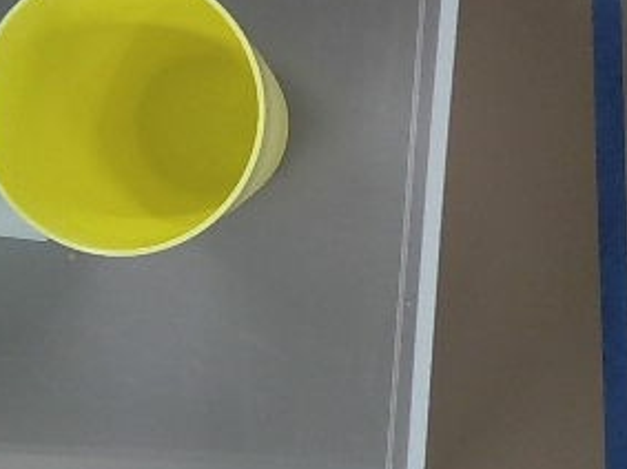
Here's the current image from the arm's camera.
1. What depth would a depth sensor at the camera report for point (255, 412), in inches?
About 14.3 in
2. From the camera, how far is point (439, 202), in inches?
About 10.2 in
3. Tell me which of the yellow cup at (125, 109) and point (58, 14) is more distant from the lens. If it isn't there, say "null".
The yellow cup at (125, 109)
